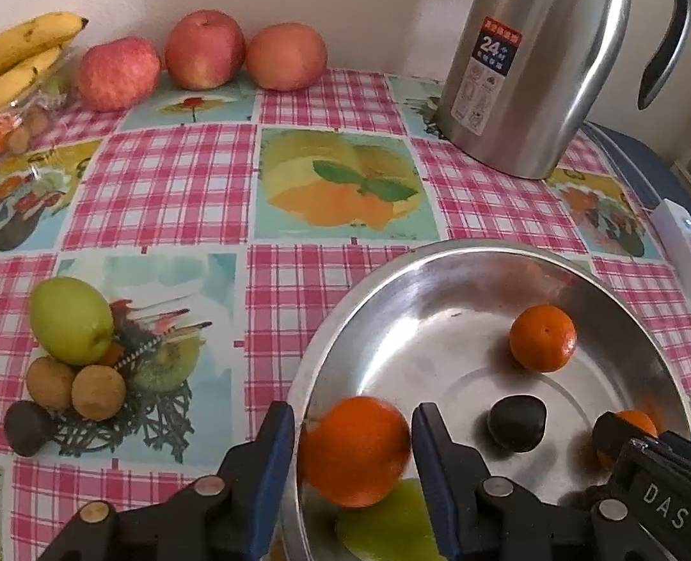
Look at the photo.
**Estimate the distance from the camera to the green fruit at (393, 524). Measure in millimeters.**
118 mm

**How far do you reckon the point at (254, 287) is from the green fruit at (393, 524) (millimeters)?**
135 mm

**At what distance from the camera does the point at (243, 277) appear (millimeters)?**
206 mm

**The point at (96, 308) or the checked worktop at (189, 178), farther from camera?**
The checked worktop at (189, 178)

